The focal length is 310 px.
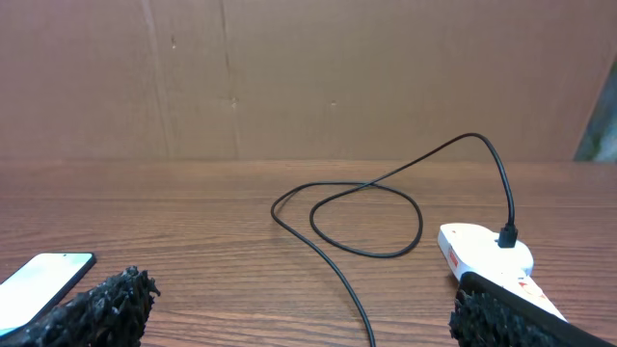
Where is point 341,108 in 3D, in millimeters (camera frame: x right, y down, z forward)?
(69, -122, 597)

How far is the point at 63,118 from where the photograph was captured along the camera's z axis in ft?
2.101

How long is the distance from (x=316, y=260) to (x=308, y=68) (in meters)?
0.356

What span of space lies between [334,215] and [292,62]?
293 mm

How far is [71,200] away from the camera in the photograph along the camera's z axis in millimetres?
509

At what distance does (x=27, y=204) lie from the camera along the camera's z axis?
49.9 centimetres

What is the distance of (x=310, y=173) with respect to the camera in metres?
0.585

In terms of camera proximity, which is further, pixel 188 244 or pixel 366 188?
pixel 366 188

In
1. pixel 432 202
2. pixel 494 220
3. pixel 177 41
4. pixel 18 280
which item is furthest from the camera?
pixel 177 41

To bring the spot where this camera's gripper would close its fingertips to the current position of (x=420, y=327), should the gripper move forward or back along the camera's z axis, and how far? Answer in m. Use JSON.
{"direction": "forward", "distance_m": 0.192}

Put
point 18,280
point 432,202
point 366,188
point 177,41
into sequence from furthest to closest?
1. point 177,41
2. point 366,188
3. point 432,202
4. point 18,280

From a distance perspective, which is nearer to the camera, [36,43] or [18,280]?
[18,280]

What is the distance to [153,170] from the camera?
60.8cm

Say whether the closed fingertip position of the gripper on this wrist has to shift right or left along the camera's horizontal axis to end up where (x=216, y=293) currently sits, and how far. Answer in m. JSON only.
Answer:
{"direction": "left", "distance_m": 0.094}

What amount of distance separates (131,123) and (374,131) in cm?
49.1

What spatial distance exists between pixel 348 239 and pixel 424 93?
13.04 inches

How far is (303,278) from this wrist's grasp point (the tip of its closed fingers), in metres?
0.264

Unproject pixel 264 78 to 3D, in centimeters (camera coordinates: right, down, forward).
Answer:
(-7.7, -17.5, 58.3)

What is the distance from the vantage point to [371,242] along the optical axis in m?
0.399

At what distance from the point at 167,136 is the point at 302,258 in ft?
1.400

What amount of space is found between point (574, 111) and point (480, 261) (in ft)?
1.560

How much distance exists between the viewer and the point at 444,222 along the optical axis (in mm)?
435

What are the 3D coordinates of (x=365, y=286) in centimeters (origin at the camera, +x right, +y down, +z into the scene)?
(6.4, 12.2, 33.3)

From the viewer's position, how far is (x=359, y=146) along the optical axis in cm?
62.5

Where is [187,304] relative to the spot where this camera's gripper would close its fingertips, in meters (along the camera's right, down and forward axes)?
(-0.120, 0.099, 0.221)

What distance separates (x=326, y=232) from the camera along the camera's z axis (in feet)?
1.370
